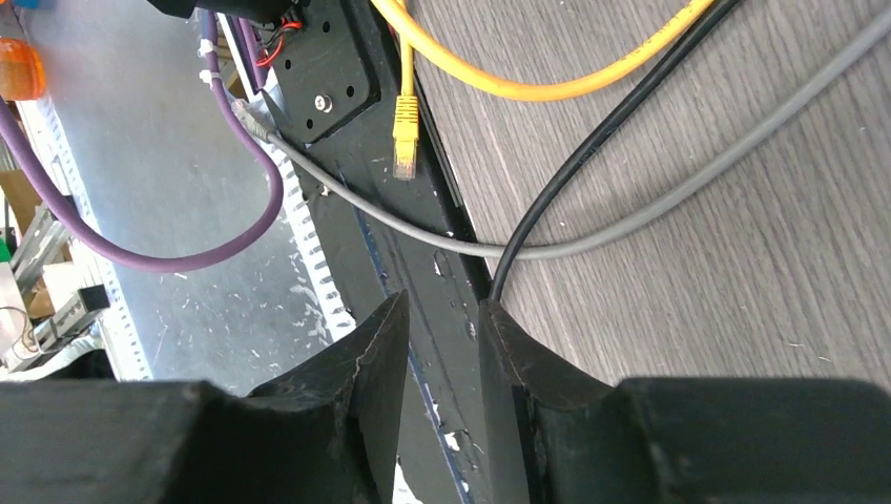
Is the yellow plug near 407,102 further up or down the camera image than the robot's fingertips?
Up.
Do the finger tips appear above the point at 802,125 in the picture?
No.
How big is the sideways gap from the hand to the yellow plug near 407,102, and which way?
Left 1.9 centimeters.
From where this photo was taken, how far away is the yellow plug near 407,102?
About 23.9 centimeters.
